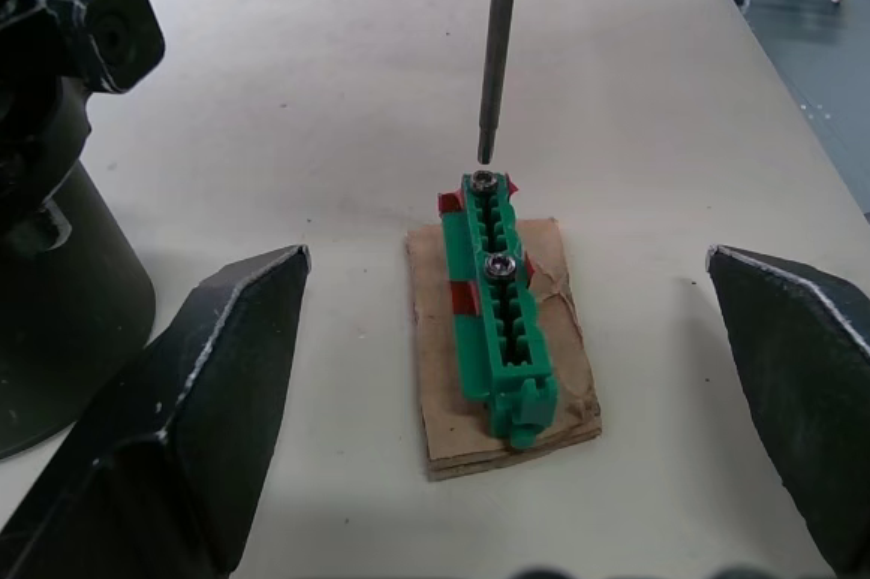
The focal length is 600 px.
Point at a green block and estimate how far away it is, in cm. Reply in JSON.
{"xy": [505, 371], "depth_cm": 8.3}
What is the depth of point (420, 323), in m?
0.10
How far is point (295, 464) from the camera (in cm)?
8.9
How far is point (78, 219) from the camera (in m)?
0.09
